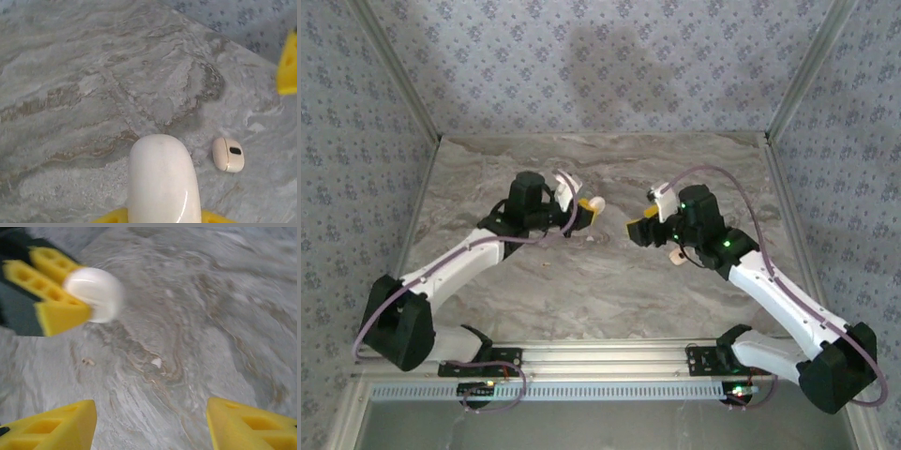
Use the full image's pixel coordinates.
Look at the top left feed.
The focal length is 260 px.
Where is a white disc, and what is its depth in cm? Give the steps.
Position in the image: (163, 188)
Edges: (128, 213), (200, 207)
Size in the image = √((200 − 128)² + (213 − 207)²) = 72 px
Actual size ≈ 1.9 cm
Depth = focal length × actual size ÷ size in the image = 260 × 1.9 ÷ 72 = 6.9 cm
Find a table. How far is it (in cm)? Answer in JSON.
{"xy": [44, 103], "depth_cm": 37.6}
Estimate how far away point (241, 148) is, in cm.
38.8
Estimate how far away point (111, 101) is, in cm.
40.7
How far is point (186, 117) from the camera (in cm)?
42.5
